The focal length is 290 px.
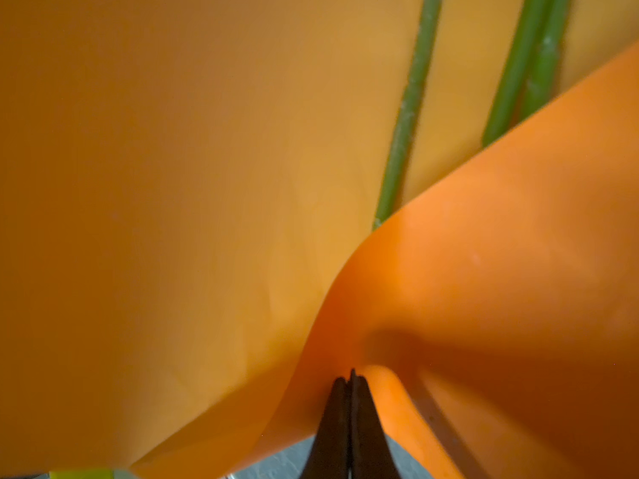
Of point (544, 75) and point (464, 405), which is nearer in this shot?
point (544, 75)

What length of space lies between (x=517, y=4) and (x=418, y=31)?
0.024 meters

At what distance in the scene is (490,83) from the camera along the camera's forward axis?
67 mm

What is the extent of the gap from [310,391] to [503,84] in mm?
104

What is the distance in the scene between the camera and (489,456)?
0.305 ft

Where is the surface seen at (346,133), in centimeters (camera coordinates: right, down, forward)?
(1.0, -3.5, 9.9)

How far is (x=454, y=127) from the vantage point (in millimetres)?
74

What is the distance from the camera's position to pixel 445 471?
104 mm

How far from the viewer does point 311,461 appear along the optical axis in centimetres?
6.3

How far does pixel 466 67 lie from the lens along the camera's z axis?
70mm

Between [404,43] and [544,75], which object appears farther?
[404,43]

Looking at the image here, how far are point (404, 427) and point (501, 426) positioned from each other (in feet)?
0.116

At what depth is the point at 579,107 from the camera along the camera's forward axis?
0.185 ft

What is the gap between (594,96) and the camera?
0.055 metres

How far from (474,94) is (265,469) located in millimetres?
239

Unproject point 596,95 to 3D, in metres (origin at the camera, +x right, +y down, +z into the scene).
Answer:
(0.059, -0.029, 0.054)

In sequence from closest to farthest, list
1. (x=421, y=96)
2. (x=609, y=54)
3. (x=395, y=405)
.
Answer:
(x=609, y=54)
(x=421, y=96)
(x=395, y=405)

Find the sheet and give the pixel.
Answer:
[555, 293]
